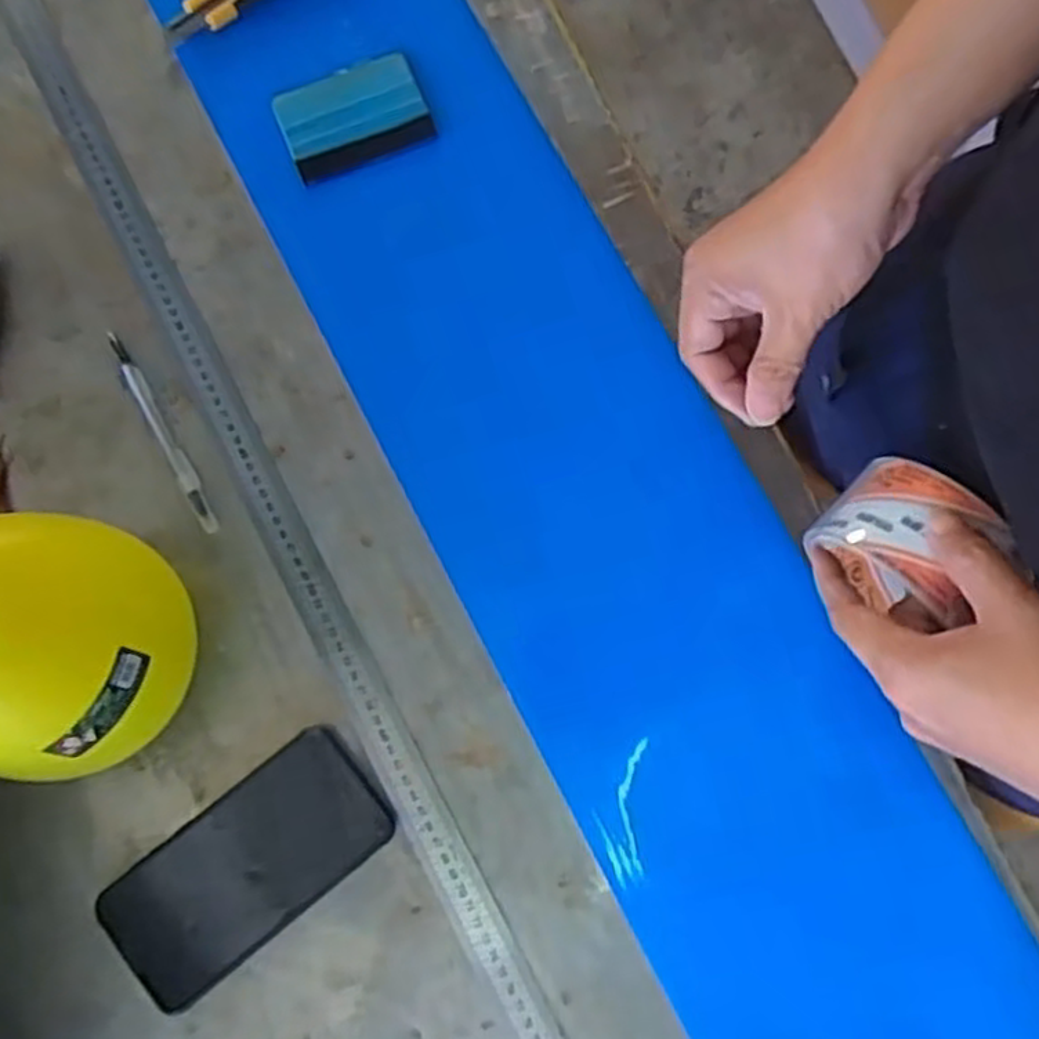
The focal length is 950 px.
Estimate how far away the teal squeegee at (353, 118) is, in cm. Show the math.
Edges: (285, 144), (421, 90)
Real size parallel to the image plane ≈ 10.0 cm
Size in pixels = √((421 − 285)² + (144 − 90)²) = 146 px
Depth = focal length × real size ÷ size in pixels = 950 × 10.0 ÷ 146 = 65.1 cm
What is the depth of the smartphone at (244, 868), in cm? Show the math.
Edges: (125, 962), (364, 772)
Real size parallel to the image plane ≈ 17.6 cm
Size in pixels = √((364 − 125)² + (962 − 772)²) = 305 px
Depth = focal length × real size ÷ size in pixels = 950 × 17.6 ÷ 305 = 54.8 cm
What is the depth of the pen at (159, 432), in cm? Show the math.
Edges: (109, 332), (216, 532)
Real size parallel to the image plane ≈ 14.4 cm
Size in pixels = √((216 − 109)² + (532 − 332)²) = 227 px
Depth = focal length × real size ÷ size in pixels = 950 × 14.4 ÷ 227 = 60.3 cm
